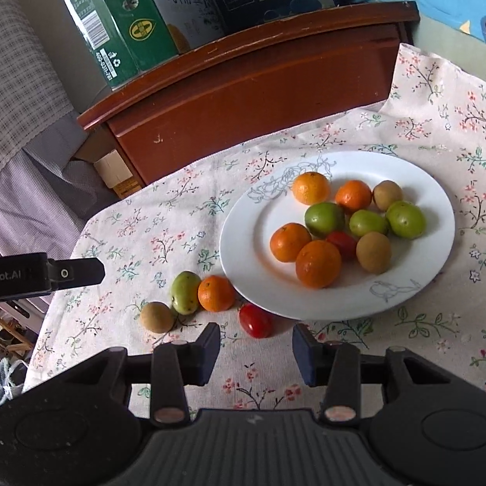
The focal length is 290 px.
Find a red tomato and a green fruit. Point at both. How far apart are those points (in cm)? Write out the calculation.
Red tomato: at (256, 319), depth: about 19.0 cm
Green fruit: at (185, 292), depth: about 22.4 cm
Offset in the image plane: about 5.7 cm
Depth offset = 22.4 - 19.0 = 3.4 cm
Total distance = sqrt(offset in the image plane^2 + depth offset^2) = sqrt(5.7^2 + 3.4^2) = 6.6 cm
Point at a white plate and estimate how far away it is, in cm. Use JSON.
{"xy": [246, 237], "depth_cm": 25.5}
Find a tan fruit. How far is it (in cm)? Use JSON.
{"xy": [155, 317], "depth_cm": 22.0}
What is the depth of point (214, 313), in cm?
22.6
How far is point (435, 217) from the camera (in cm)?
19.2
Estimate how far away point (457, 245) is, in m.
0.18
